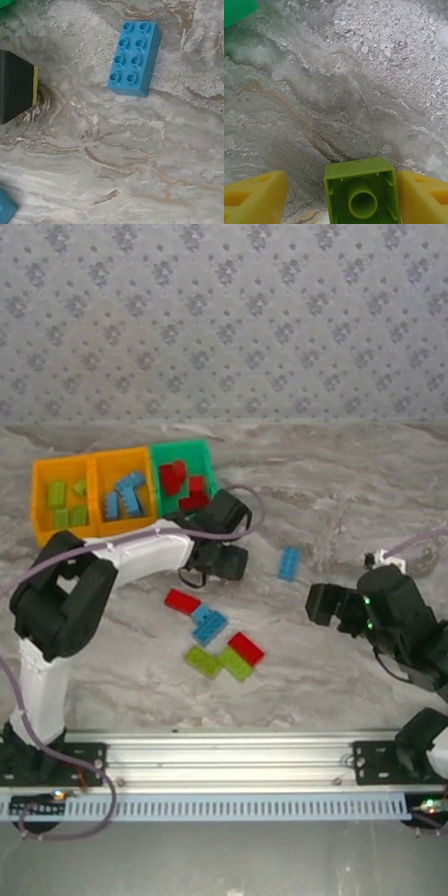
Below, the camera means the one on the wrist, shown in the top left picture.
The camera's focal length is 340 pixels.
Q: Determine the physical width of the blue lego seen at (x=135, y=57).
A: To fit around the blue lego seen at (x=135, y=57), the fingers should spread 3.7 cm.
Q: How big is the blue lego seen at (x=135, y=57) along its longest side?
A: The estimated length of the blue lego seen at (x=135, y=57) is 6.6 cm.
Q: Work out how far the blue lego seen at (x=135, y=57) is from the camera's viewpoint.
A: The blue lego seen at (x=135, y=57) has a depth from the camera of 28.7 cm.
